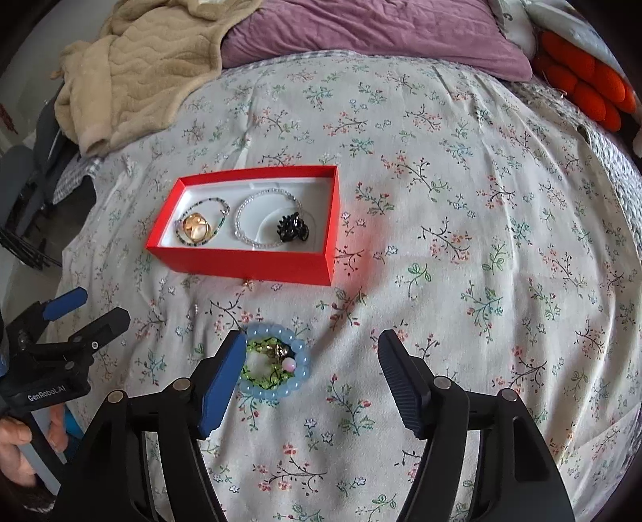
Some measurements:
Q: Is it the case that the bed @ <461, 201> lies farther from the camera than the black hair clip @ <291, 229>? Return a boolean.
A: True
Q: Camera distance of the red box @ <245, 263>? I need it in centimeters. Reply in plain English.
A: Maybe 20 cm.
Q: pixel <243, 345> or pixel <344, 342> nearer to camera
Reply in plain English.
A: Pixel <243, 345> is closest.
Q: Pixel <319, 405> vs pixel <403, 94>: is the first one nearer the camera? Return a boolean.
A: True
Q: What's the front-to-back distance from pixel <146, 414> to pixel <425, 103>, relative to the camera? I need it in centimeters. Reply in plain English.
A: by 22 cm
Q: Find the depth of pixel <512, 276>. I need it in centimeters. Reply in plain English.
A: Close to 18 cm.
